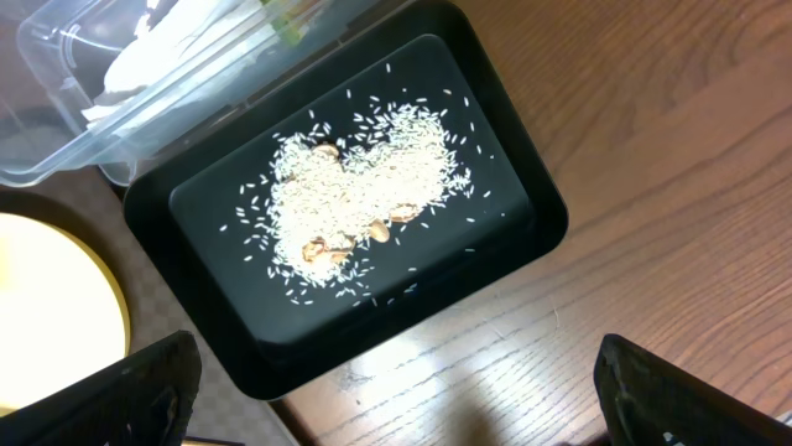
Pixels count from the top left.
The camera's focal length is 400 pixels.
[request] side-to-side offset of the black tray at x=279, y=341 from fingertips
(A) 0.10 meters to the right
(B) 0.10 meters to the left
[reply] B
[request] Are my fingertips within 0.9 meters of the yellow plate at x=64, y=316?
(A) Yes
(B) No
[reply] A
[request] Would moving the gripper 0.11 meters in its pointing direction leave it still before the black tray at x=279, y=341?
(A) Yes
(B) No
[reply] A
